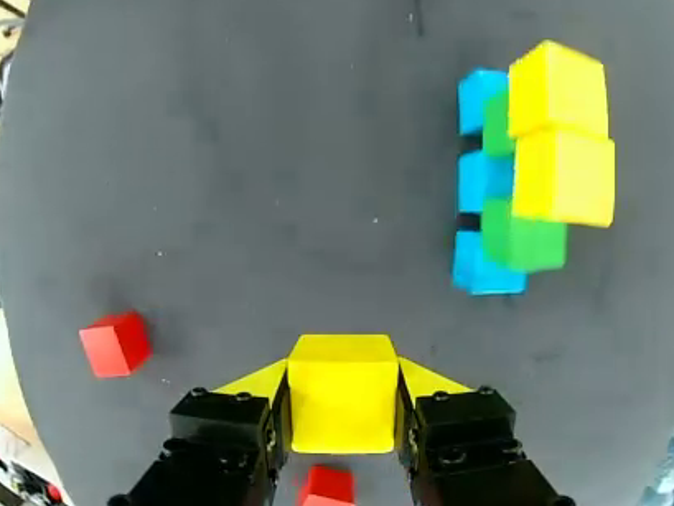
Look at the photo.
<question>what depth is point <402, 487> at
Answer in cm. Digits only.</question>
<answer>20.9</answer>
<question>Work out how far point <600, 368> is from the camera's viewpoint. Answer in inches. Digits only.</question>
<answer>7.9</answer>
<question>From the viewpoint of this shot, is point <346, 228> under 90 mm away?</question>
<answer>No.</answer>
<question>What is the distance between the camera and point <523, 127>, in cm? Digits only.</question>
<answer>10.8</answer>
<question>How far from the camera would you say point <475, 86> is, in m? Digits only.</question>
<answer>0.152</answer>
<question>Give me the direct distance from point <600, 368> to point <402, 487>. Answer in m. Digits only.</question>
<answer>0.174</answer>
